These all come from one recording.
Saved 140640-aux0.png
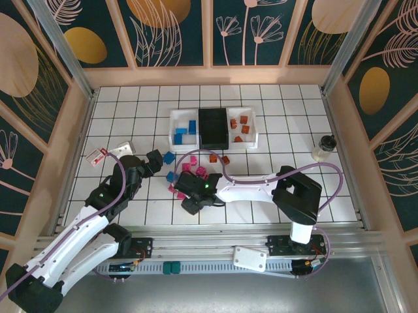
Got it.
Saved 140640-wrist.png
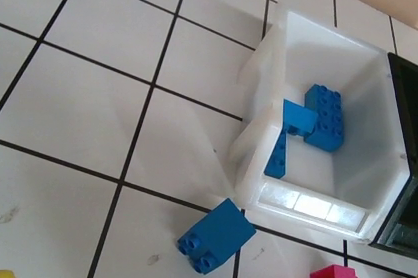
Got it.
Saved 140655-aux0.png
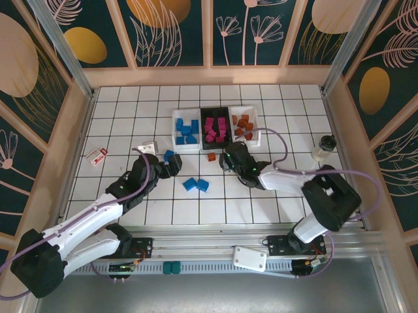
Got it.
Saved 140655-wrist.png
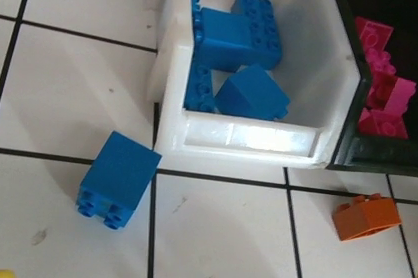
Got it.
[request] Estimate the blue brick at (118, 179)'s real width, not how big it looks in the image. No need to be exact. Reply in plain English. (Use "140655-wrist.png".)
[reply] The blue brick at (118, 179) is roughly 3 cm across.
